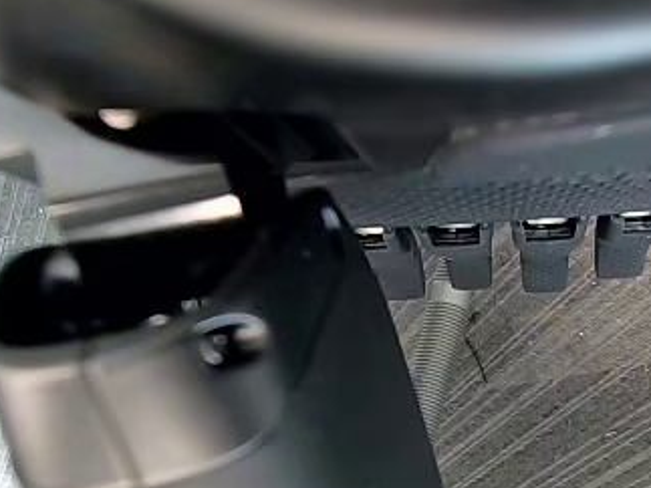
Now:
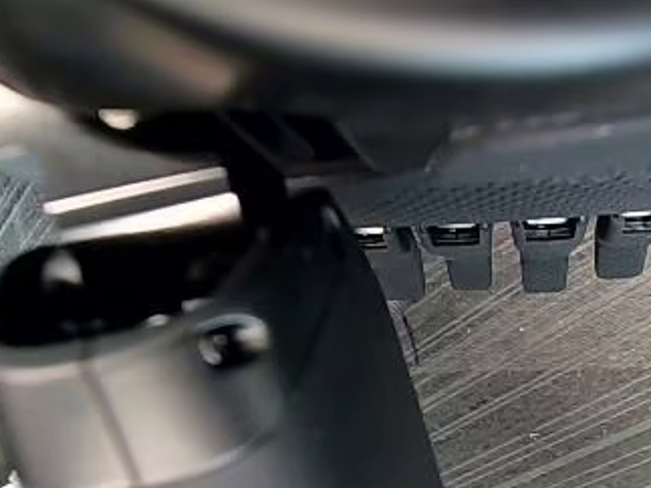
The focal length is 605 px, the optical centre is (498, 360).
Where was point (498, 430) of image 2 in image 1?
[574, 434]
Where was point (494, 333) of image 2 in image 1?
[555, 341]
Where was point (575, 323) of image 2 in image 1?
[634, 320]
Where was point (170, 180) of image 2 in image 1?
moved
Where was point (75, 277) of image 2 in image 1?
on the gripper
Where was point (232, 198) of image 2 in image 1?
on the gripper
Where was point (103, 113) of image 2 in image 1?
on the gripper
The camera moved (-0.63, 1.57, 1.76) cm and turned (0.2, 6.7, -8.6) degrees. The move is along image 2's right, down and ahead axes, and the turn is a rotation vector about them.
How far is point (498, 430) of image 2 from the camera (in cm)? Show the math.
Same point in image 1: (574, 434)
Lens distortion: small
With the camera's turn undone = (574, 434) rotated by (-0.2, -6.7, 8.6) degrees = (491, 441)
Parallax in y = 441 - 430 = 11 px
Pixels from centre = 441 - 360 = 81 px
Depth = (focal length * move down - pixels from centre * move ahead) / parallax = (605 * 1.57 - 81 * 1.76) / 11 = (949.85 - 142.56) / 11 = 807.29 / 11 = 73.4 cm
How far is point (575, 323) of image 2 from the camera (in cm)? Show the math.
Same point in image 1: (634, 320)
Lens distortion: small
With the camera's turn undone = (634, 320) rotated by (-0.2, -6.7, 8.6) degrees = (566, 338)
Parallax in y = 338 - 323 = 15 px
Pixels from centre = 338 - 360 = -22 px
Depth = (focal length * move down - pixels from centre * move ahead) / parallax = (605 * 1.57 - (-22) * 1.76) / 15 = (949.85 - (-38.72)) / 15 = 988.57 / 15 = 65.9 cm
